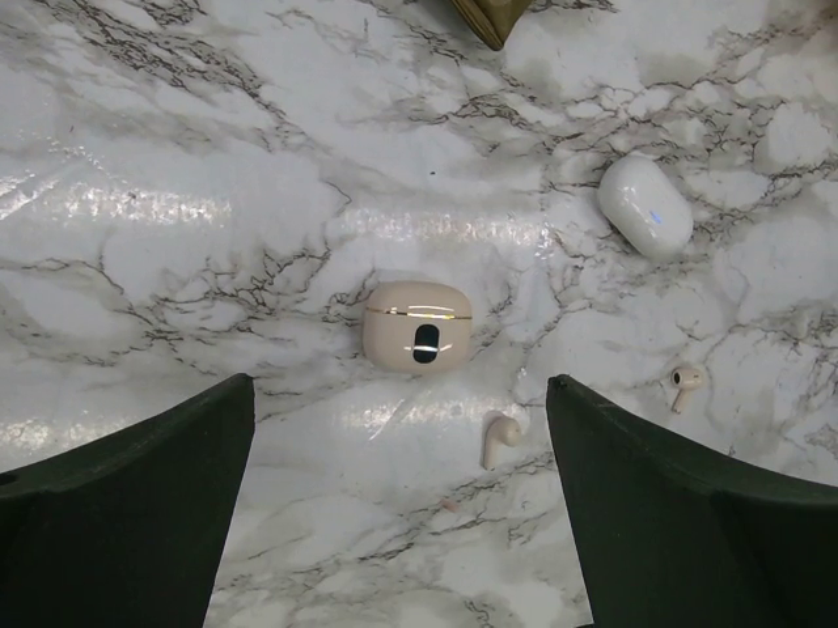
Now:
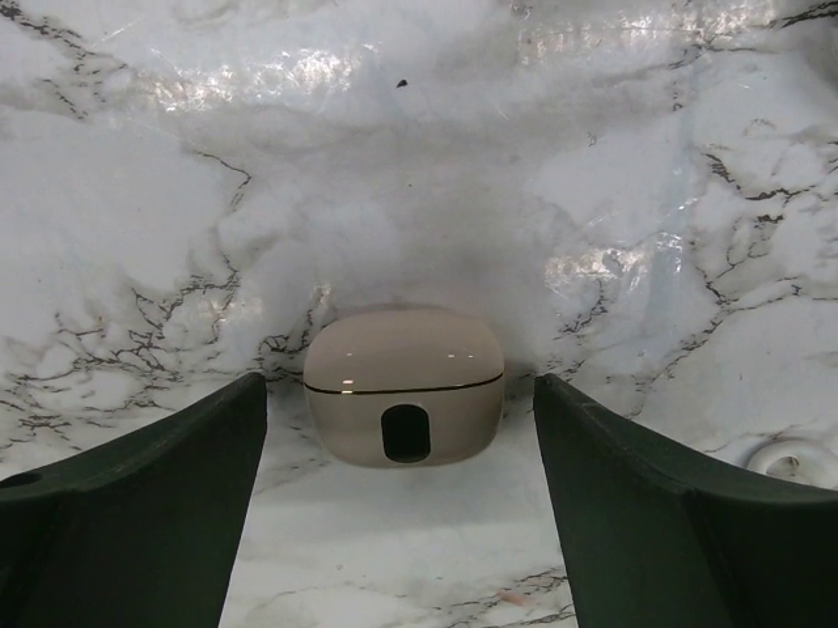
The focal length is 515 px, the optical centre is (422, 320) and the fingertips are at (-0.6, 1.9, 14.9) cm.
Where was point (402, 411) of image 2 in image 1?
[427, 328]
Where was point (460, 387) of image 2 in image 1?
[457, 318]
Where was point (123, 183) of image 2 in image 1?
[280, 189]
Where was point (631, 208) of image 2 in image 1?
[523, 253]
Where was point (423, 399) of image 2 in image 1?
[438, 322]
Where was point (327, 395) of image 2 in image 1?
[388, 315]
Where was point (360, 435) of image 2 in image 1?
[402, 341]
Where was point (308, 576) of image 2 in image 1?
[317, 484]
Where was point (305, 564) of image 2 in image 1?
[317, 472]
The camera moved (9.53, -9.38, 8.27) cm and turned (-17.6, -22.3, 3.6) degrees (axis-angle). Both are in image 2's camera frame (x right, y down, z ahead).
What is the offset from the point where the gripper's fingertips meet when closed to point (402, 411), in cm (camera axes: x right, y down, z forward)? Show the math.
Match in image 1: (427, 328)
Lens distortion: small
With the camera's turn undone = (427, 328) rotated by (17.6, 22.3, -3.6) degrees = (641, 149)
Parallax in y = 149 - 411 = -262 px
Pixels from centre = 149 - 320 = -171 px
Depth = (focal length × move down - pixels from centre × move ahead) / parallax = (515 × (-9.38) - (-171) × 8.27) / (-262) = (-4830.7 - (-1414.17)) / (-262) = -3416.53 / (-262) = 13.0 cm
Right of the camera = (x - centre x) × depth / focal length = (402 - 422) × 13.0 / 515 = -0.5 cm
Down from the camera = (y - centre y) × depth / focal length = (411 - 320) × 13.0 / 515 = 2.3 cm
Offset = (right, down, depth) - fingertips = (-0.5, 2.3, 13.0) - (-0.6, 1.9, 14.9) = (0.1, 0.4, -1.9) cm
Is that point where the fingertips would close? maybe
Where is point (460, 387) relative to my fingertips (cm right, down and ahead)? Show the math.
Match in image 1: (457, 318)
Lens distortion: small
With the camera's turn undone = (457, 318) rotated by (17.6, 22.3, -3.6) degrees = (679, 133)
Parallax in y = 133 - 387 = -254 px
Pixels from centre = 133 - 320 = -187 px
Depth = (focal length × move down - pixels from centre × move ahead) / parallax = (515 × (-9.38) - (-187) × 8.27) / (-254) = (-4830.7 - (-1546.49)) / (-254) = -3284.21 / (-254) = 12.9 cm
Right of the camera = (x - centre x) × depth / focal length = (460 - 422) × 12.9 / 515 = 1.0 cm
Down from the camera = (y - centre y) × depth / focal length = (387 - 320) × 12.9 / 515 = 1.7 cm
Offset = (right, down, depth) - fingertips = (1.0, 1.7, 12.9) - (-0.6, 1.9, 14.9) = (1.6, -0.2, -2.0) cm
Is that point where the fingertips would close? maybe
